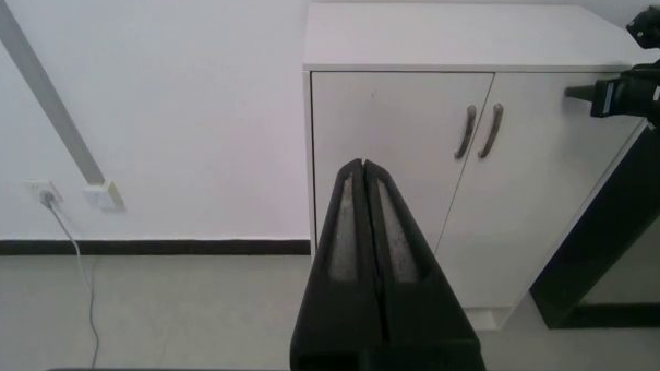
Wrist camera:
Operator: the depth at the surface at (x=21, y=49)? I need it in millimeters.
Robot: Estimated at 758 millimeters.
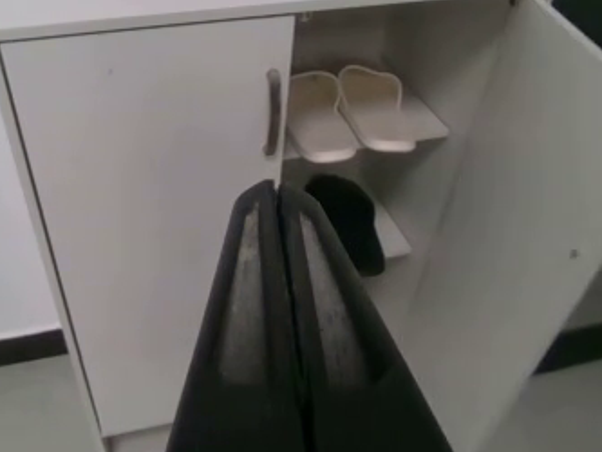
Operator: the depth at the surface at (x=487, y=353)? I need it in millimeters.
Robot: Estimated at 832 millimeters.
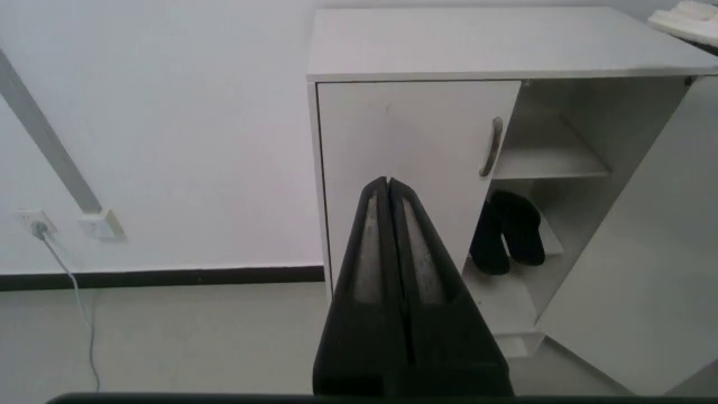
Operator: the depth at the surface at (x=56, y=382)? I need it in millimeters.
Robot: Estimated at 977 millimeters.
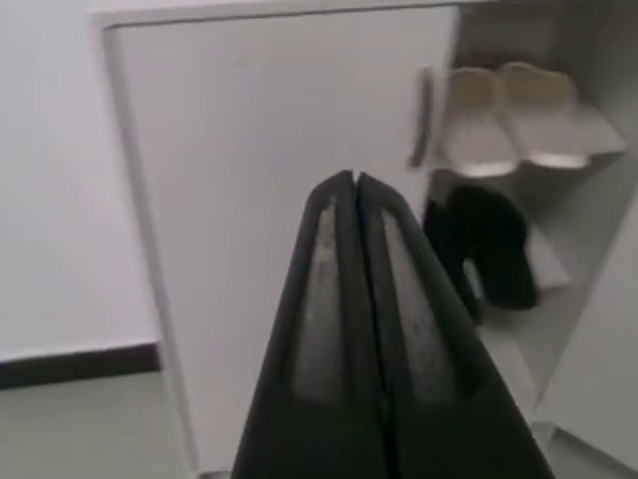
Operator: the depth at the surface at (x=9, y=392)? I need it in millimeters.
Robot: Estimated at 1156 millimeters.
